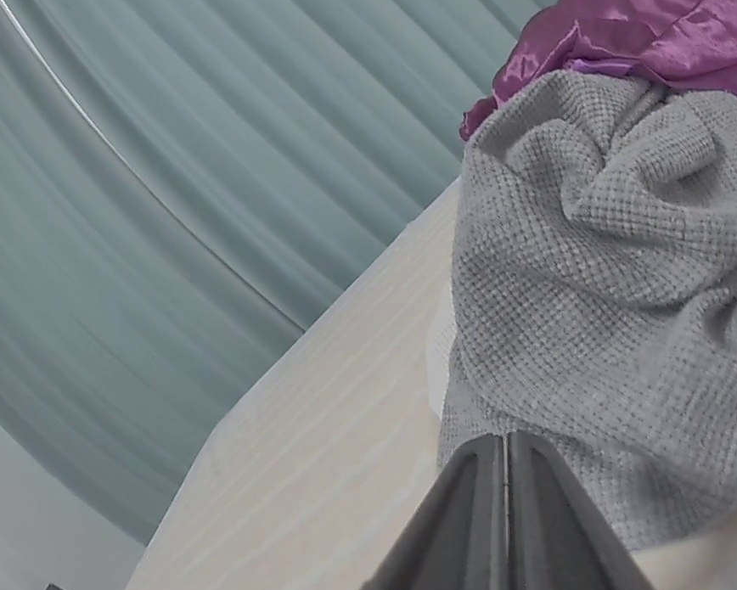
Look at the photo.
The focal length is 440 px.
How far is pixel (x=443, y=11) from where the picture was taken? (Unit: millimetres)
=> About 1150mm
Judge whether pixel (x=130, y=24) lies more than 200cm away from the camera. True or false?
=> False
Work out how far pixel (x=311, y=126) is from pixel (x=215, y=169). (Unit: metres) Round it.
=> About 0.35m
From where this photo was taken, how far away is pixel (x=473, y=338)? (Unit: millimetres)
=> About 152mm
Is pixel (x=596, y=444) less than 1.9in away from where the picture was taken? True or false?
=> False
